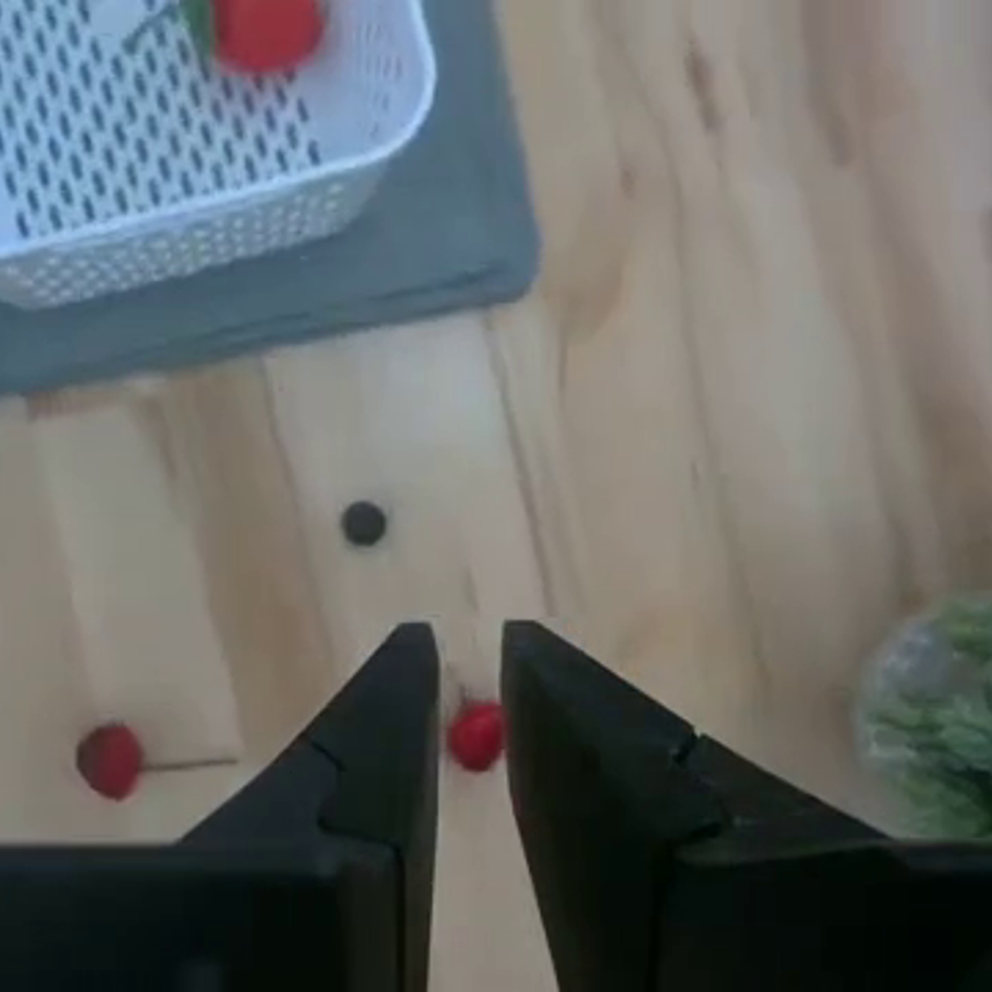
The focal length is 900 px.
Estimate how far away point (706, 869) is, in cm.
5.4
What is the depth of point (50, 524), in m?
0.294
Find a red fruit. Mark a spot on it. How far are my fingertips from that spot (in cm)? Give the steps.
Where the fingertips would meet: at (469, 653), depth: about 10.9 cm
Red fruit: at (108, 756), depth: about 27.8 cm
Forward = object depth - fingertip depth = 27.8 - 10.9 = 16.9 cm
Right of the fingertips: about -9.6 cm
Down from the fingertips: about 6.1 cm
Distance = sqrt(forward^2 + right^2 + down^2) = sqrt(16.9^2 + (-9.6)^2 + 6.1^2) = 20.4 cm
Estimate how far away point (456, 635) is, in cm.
30.8
